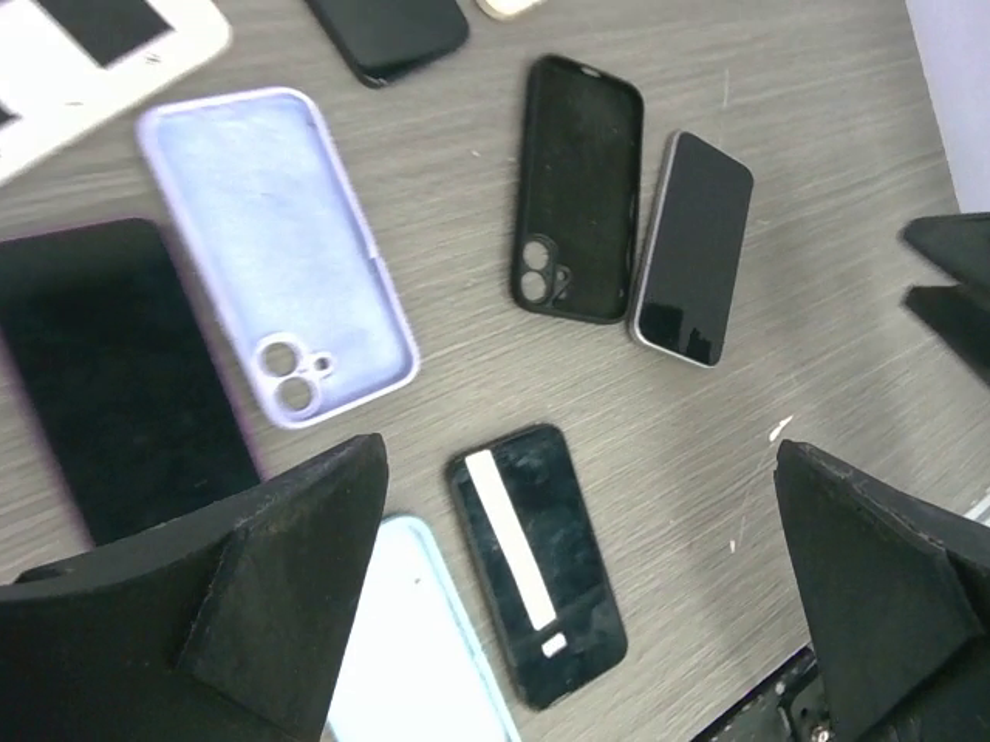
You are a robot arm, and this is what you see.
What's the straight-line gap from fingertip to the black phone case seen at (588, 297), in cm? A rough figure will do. Looks like 25 cm.
